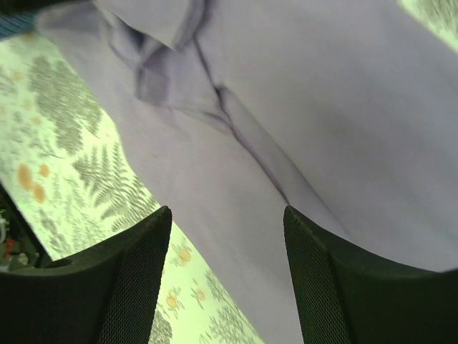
Operator: Does the flowered cover @ column 66, row 173 appear somewhere other than right of the photo's centre?
Robot: yes
Operator: If the camera were level and pointing due south, would the lilac cloth @ column 315, row 105 be toward the west or east?
Robot: west
Operator: To look directly at the flowered cover @ column 66, row 173, should a person sharing the camera's viewpoint turn right or left?
Robot: left
